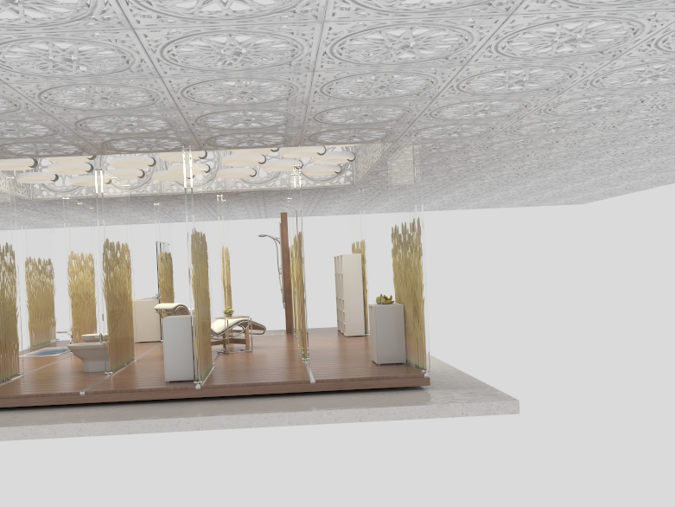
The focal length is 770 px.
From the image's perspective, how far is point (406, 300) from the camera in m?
9.23

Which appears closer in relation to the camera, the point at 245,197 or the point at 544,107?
the point at 544,107

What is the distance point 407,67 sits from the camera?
6318mm

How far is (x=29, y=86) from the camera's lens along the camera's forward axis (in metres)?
6.21

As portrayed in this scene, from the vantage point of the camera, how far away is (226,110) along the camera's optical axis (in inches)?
296

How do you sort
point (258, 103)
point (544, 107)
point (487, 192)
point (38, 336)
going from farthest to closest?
1. point (487, 192)
2. point (38, 336)
3. point (544, 107)
4. point (258, 103)

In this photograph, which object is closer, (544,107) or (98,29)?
(98,29)

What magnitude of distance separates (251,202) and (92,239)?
4087 millimetres

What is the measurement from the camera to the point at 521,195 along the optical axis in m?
18.9

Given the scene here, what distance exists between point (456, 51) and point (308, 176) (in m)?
8.94

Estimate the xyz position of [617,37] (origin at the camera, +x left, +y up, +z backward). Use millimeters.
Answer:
(-2063, 1589, -5853)

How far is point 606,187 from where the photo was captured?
17.8 meters

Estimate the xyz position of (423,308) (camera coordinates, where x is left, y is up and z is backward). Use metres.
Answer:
(-0.95, -0.61, -8.50)

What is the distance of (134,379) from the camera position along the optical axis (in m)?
8.96

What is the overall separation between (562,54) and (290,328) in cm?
985

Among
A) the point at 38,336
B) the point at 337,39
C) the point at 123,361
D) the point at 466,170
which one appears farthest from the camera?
the point at 38,336

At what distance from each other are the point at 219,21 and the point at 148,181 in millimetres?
10023

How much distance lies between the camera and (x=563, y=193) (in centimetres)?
1875

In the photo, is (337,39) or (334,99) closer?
(337,39)

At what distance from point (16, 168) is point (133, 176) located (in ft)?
7.40

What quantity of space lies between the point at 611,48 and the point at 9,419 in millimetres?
6468

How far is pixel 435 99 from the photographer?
24.8 feet

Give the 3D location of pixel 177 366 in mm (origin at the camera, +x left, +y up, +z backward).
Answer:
(1811, -1278, -8562)
